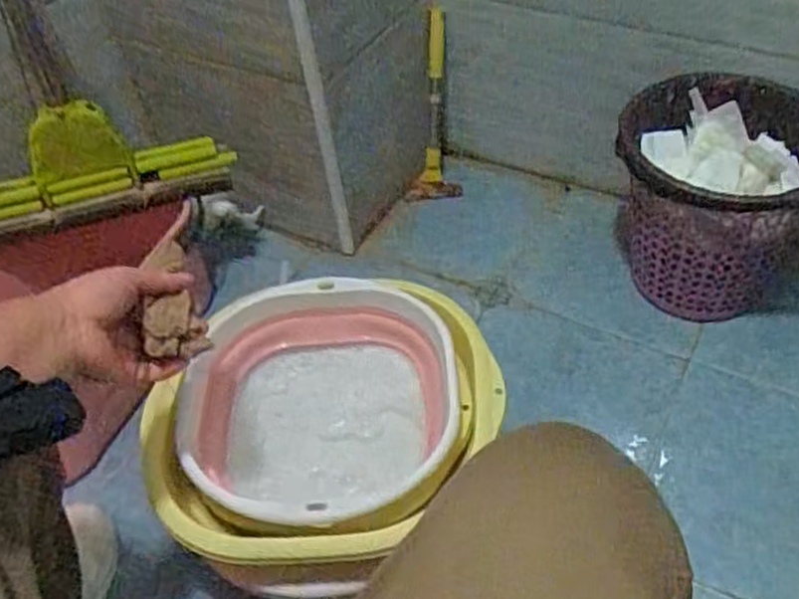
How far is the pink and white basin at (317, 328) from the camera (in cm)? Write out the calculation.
Endpoints: (177, 404), (460, 404)
Real span ≈ 29.5 cm
Span in pixels = 460 - 177 = 283 px
Focal length ≈ 750 px
Distance = focal length · real span / span in pixels = 750 · 29.5 / 283 = 78.2 cm
